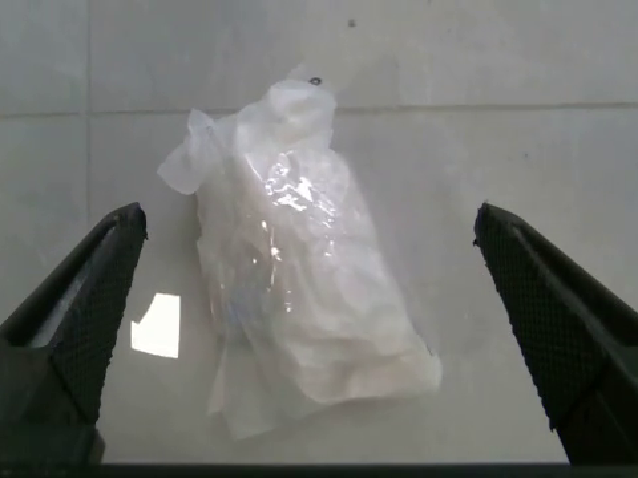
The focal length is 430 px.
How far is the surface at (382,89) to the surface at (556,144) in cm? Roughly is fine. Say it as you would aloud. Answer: eight centimetres
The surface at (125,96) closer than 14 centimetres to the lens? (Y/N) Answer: N
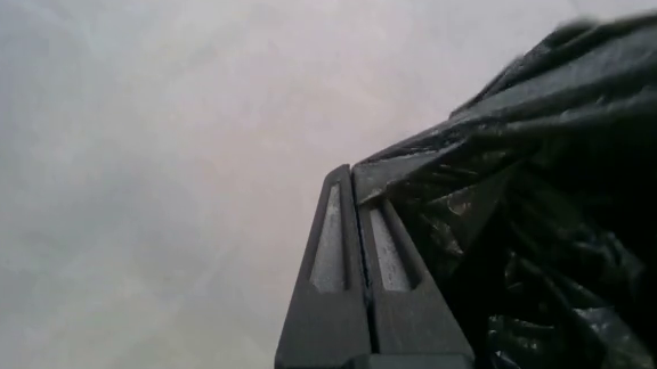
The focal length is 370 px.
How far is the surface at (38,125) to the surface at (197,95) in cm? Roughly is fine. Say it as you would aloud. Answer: twenty-one centimetres
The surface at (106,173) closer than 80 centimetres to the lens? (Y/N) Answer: Y
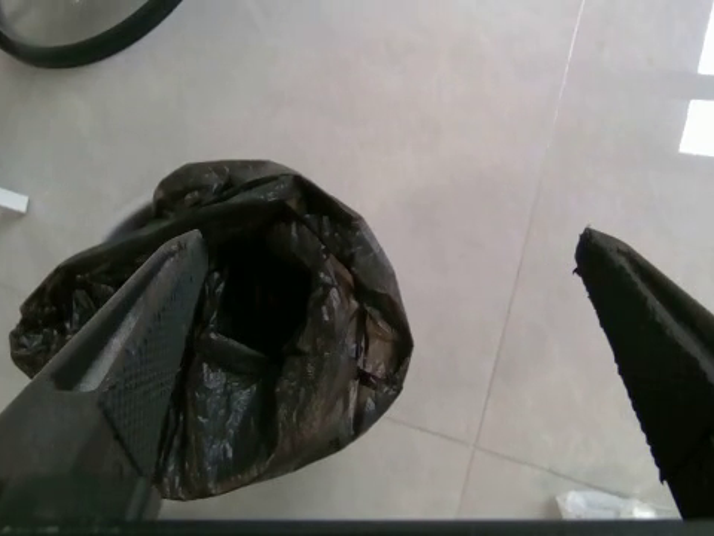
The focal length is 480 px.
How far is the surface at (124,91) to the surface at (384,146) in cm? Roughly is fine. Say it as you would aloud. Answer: forty centimetres
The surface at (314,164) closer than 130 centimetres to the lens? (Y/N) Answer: Y
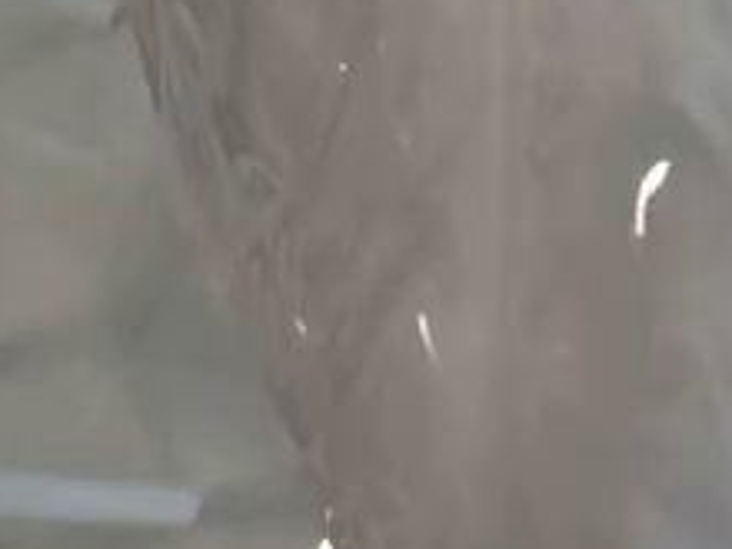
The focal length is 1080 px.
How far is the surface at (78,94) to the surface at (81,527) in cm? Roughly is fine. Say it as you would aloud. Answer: forty-one centimetres
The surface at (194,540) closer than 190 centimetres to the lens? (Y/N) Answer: Y
